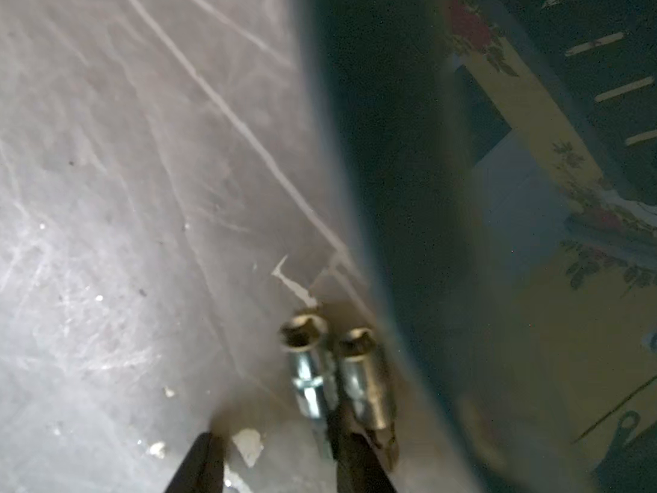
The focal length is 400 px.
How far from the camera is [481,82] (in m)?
0.09

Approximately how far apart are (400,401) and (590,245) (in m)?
0.05

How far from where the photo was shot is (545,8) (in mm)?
83

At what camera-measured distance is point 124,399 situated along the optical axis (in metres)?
0.09

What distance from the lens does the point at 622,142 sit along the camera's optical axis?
0.09m

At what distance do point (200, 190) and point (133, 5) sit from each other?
3.5 cm

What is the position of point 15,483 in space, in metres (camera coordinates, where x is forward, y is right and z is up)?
(0.092, -0.076, -0.054)

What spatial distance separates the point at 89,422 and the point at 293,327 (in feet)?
0.17

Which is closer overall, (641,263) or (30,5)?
(30,5)

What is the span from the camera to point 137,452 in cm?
9.6

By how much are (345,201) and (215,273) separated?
32 mm

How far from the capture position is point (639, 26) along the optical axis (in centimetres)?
8.7

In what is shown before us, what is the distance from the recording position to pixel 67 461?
0.305ft

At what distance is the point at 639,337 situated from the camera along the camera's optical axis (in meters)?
0.10

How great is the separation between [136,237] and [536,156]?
0.09 meters

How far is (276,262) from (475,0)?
0.06 m

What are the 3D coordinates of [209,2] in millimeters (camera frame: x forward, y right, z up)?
(73, -23, 44)

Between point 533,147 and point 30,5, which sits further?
point 533,147

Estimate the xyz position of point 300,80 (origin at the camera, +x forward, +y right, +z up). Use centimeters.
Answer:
(8.0, -0.6, 3.1)

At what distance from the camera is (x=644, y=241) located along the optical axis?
99 mm

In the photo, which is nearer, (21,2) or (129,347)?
(21,2)
